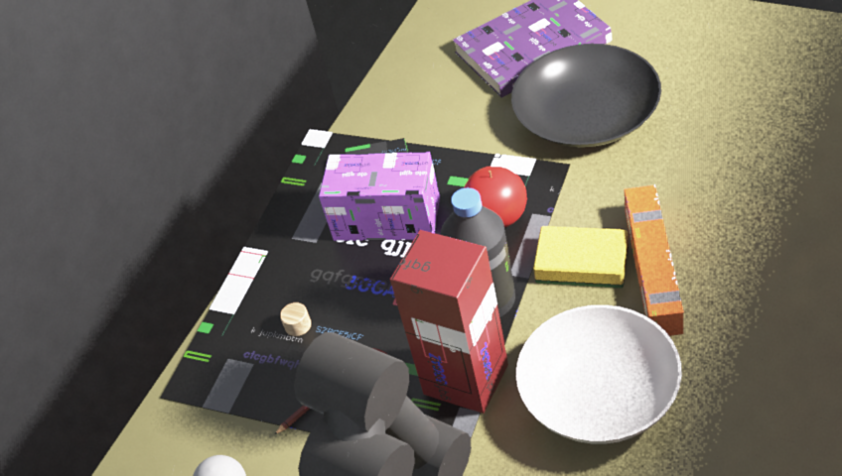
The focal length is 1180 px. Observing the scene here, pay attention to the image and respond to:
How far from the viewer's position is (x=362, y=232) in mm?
1443

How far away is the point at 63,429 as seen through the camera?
5.625 feet

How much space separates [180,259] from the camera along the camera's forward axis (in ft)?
6.184

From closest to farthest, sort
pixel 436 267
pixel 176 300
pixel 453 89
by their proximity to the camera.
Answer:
pixel 436 267, pixel 453 89, pixel 176 300

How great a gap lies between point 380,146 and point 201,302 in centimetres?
59.6

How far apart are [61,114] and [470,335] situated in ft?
2.327

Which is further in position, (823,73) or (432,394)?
(823,73)

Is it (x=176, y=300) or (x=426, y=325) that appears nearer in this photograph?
(x=426, y=325)

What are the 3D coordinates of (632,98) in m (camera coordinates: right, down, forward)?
(0.276, -0.182, 1.533)

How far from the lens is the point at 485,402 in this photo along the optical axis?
1255mm

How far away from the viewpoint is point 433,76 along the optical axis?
164.0 cm

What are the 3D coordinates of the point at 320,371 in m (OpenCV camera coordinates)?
(-0.075, 0.099, 0.871)

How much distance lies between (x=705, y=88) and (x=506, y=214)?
350 mm

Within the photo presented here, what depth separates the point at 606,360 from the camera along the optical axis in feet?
4.190

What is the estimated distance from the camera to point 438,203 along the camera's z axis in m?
1.471

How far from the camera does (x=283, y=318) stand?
1.361 metres

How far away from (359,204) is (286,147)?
0.730m
